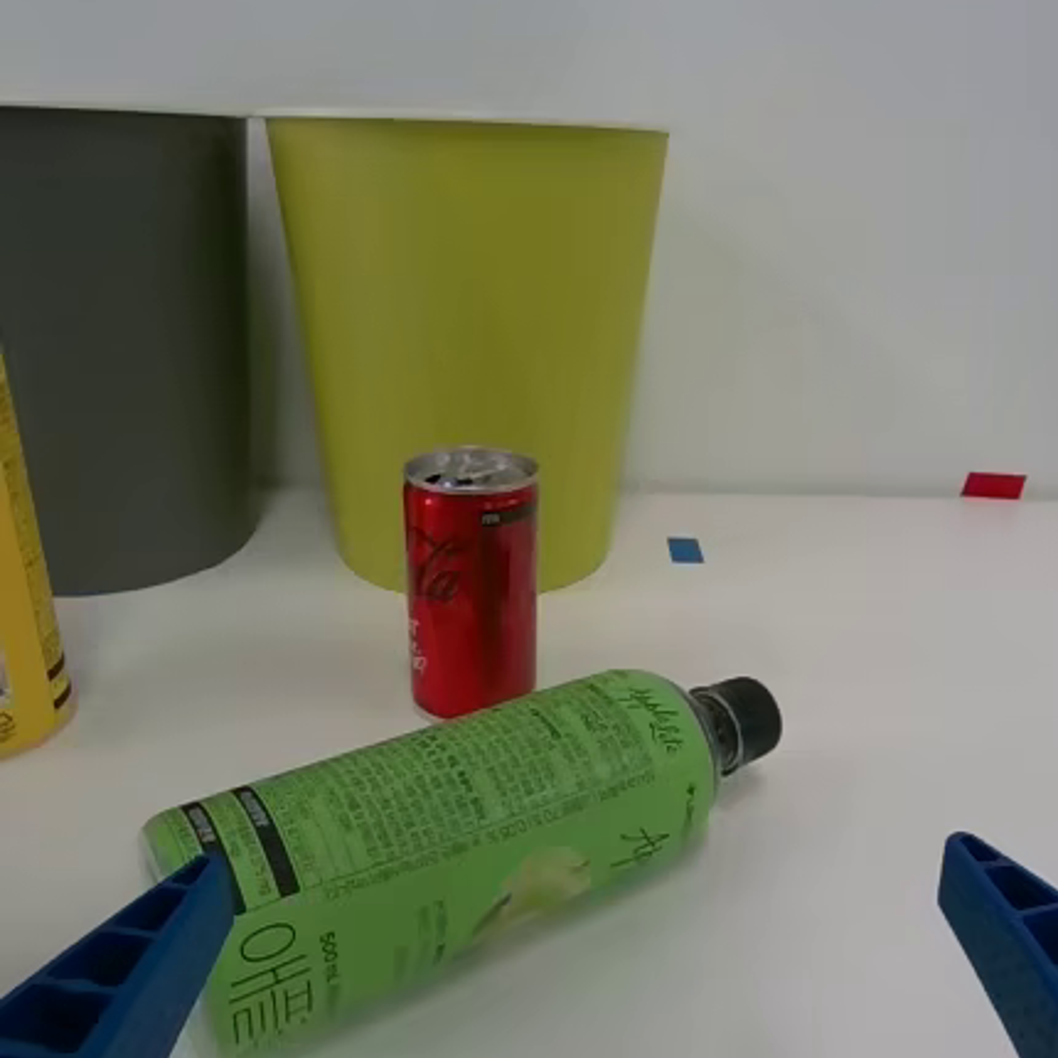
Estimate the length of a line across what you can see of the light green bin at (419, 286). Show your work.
Physical size ≈ 16.2 cm
Opposite edges: (307, 350), (632, 359)
Size in pixels = √((632 − 307)² + (359 − 350)²) = 325 px
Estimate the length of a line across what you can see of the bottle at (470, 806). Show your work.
Physical size ≈ 6.0 cm
Opposite edges: (442, 725), (514, 927)
Size in pixels = √((514 − 442)² + (927 − 725)²) = 214 px
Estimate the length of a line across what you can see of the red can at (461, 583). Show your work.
Physical size ≈ 5.0 cm
Opposite edges: (407, 583), (535, 583)
Size in pixels = 535 − 407 = 128 px
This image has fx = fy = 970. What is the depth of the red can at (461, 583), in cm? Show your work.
Depth = focal length × physical size / size in pixels = 970 × 5.0 / 128 = 37.9 cm
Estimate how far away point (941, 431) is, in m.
0.672
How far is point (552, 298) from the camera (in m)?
0.437
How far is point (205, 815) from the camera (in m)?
0.241
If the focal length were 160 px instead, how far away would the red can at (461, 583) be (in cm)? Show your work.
Depth = focal length × physical size / size in pixels = 160 × 5.0 / 128 = 6.2 cm
